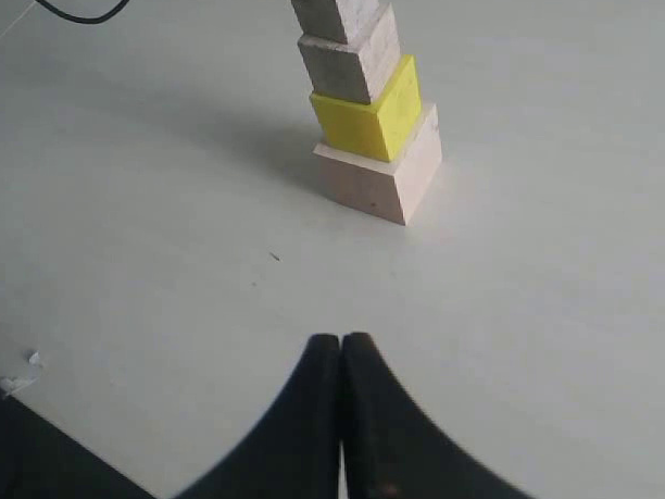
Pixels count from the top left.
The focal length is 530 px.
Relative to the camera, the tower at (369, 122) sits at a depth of three hundred ninety-three millimetres.
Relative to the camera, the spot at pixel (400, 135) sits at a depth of four hundred twenty-one millimetres.
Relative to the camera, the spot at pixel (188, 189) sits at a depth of five hundred seventy-eight millimetres.
